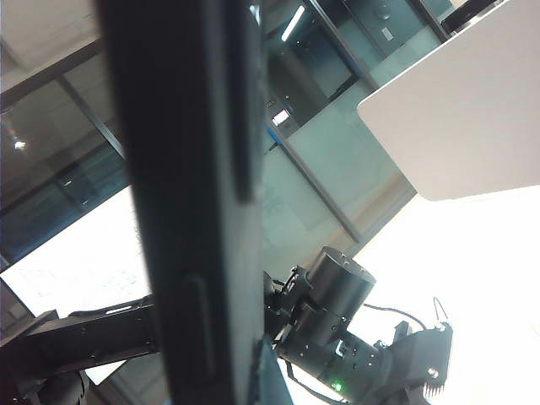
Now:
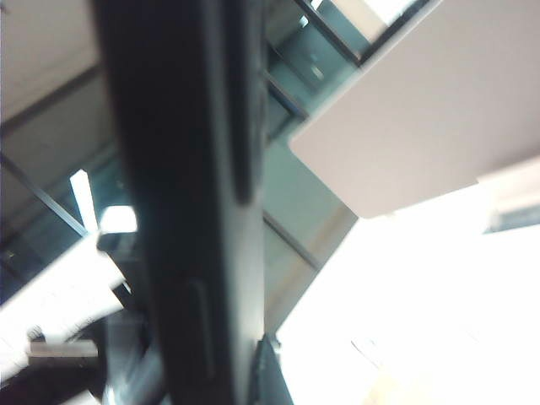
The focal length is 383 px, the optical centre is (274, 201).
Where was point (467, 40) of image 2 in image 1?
out of view
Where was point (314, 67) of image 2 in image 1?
[384, 28]
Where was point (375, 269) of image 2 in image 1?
[433, 251]
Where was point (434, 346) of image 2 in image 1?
[493, 340]
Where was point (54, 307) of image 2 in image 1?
[106, 238]
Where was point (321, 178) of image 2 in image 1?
[385, 148]
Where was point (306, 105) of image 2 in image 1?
[372, 69]
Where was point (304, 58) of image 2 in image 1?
[374, 16]
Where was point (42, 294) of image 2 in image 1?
[96, 225]
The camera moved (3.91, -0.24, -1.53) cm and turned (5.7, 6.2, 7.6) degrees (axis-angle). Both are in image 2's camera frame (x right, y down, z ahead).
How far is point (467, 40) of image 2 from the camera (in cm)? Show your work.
Match in image 1: out of view, so can't triangulate
Depth by eye ~ 57.1 cm
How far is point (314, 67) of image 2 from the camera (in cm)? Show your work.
Match in image 1: (384, 28)
Lens distortion: small
Corrected for the turn = (384, 28) rotated by (-5.7, -6.2, -7.6) degrees = (317, 66)
Parallax in x = 317 - 314 = 3 px, too small to triangulate
Depth by eye ~ 378.5 cm
